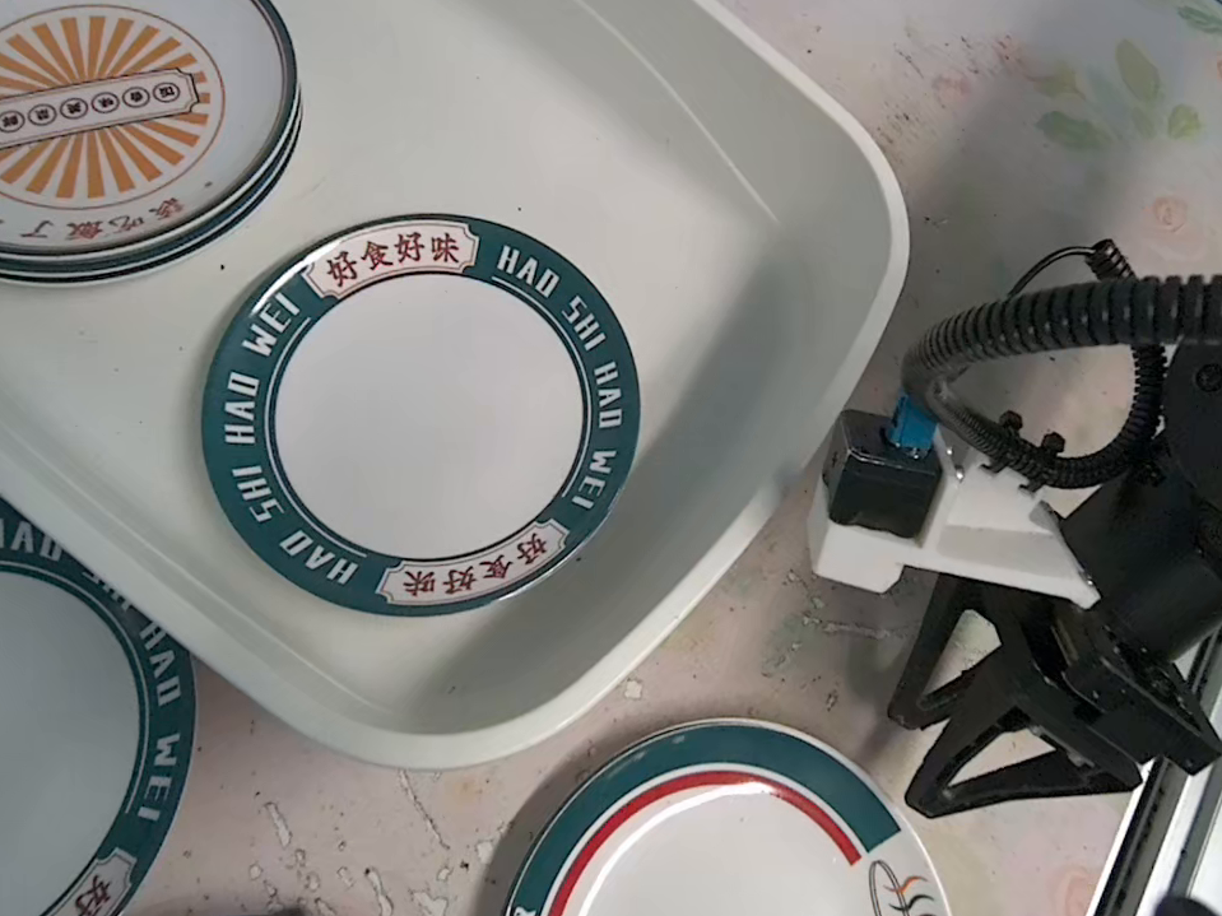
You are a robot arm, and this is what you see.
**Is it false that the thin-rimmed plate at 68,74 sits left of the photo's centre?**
no

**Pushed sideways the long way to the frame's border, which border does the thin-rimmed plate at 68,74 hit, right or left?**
right

